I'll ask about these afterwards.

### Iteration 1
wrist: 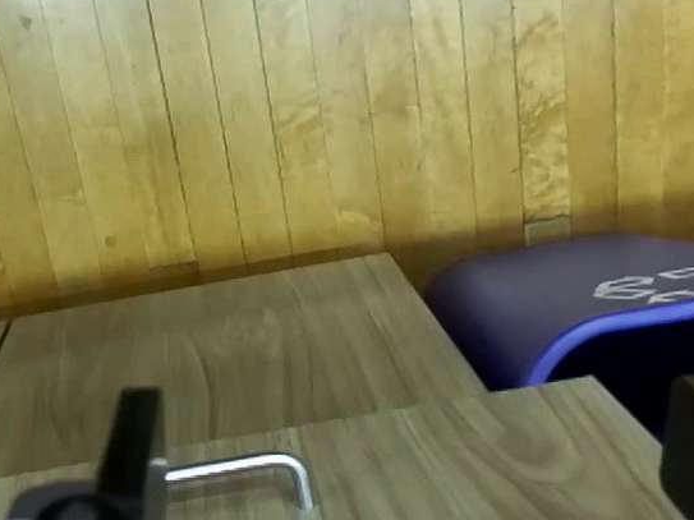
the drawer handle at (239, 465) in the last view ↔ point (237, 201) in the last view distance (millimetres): 738

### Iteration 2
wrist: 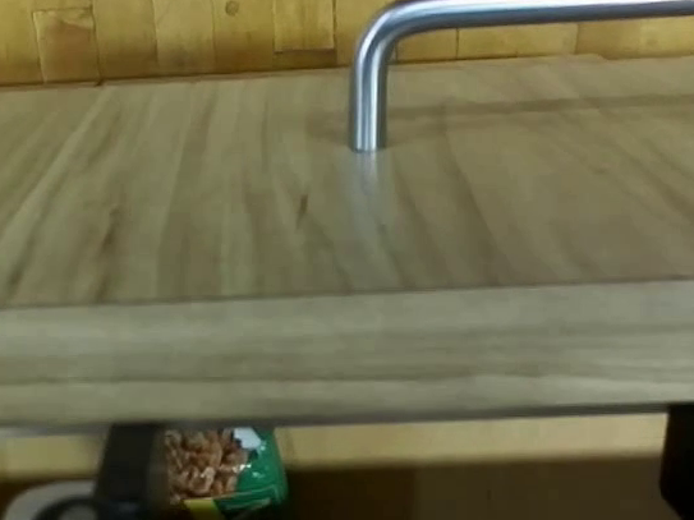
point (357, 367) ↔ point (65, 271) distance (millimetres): 48
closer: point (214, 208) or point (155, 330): point (155, 330)

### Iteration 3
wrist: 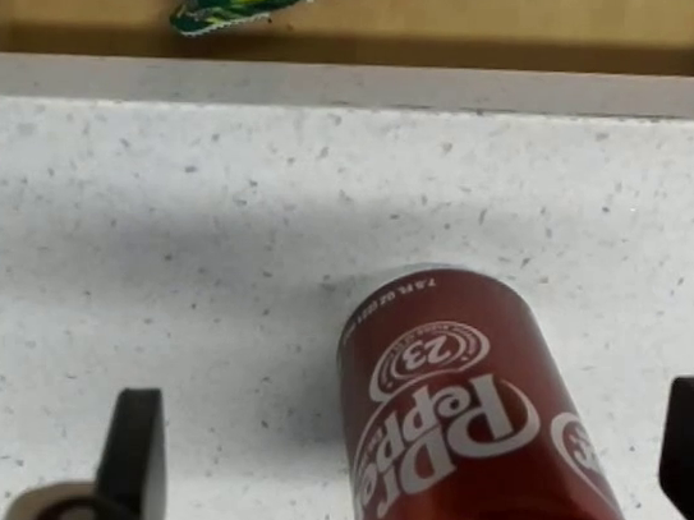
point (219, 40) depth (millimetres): 379
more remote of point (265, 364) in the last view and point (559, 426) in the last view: point (265, 364) in the last view
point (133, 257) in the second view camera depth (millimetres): 147
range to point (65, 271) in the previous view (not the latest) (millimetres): 142
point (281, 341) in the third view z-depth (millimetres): 270
